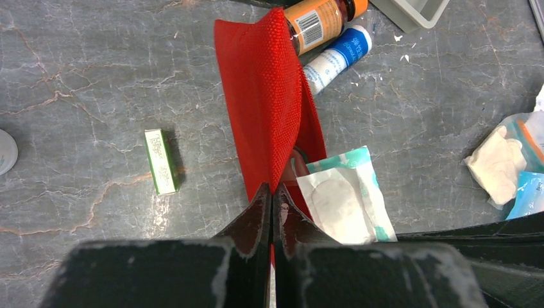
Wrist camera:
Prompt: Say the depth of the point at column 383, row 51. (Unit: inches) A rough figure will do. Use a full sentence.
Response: The camera sees the point at column 383, row 51 at a depth of 12 in.

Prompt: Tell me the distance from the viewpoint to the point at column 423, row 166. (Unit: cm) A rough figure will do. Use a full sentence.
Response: In camera coordinates, the point at column 423, row 166 has a depth of 33 cm.

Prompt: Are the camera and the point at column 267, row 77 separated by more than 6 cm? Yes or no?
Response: Yes.

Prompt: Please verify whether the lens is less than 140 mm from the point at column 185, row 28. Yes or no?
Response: No.

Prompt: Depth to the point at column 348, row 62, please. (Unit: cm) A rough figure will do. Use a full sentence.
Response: In camera coordinates, the point at column 348, row 62 has a depth of 28 cm.

